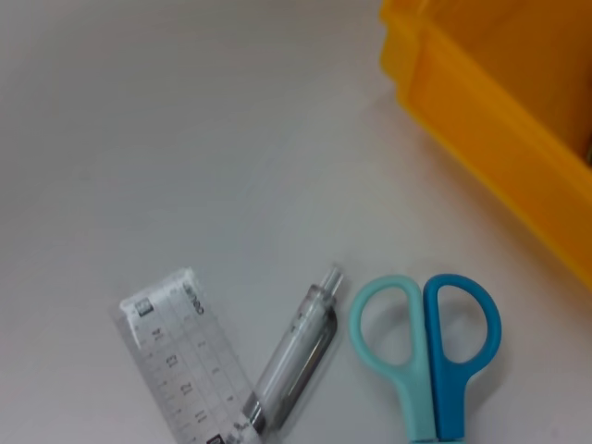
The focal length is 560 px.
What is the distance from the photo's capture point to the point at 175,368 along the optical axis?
0.656 feet

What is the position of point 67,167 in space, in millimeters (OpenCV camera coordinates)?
(-91, -21, 218)

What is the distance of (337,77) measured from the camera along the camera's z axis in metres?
0.235

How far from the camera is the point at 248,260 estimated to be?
0.696 feet

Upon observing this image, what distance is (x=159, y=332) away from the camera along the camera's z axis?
0.666 feet

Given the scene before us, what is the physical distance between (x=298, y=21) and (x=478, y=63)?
0.258 ft

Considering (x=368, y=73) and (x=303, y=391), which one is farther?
(x=368, y=73)

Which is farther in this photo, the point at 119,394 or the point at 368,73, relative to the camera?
the point at 368,73

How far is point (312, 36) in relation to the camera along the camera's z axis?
0.787ft

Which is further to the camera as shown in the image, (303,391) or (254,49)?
(254,49)

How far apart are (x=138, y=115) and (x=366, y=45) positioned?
10.0 centimetres

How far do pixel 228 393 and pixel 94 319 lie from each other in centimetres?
5.5

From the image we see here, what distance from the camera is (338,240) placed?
0.216 m

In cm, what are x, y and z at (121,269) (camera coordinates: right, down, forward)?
(-6.7, 1.7, 20.9)

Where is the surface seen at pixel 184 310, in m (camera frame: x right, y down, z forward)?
(-0.043, 0.032, 0.206)

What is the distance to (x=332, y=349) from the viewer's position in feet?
0.673

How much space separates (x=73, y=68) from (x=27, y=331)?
0.105 m

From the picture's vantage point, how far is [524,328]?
0.693ft

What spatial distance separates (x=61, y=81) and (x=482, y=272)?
0.183 meters

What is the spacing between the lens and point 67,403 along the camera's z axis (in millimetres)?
195
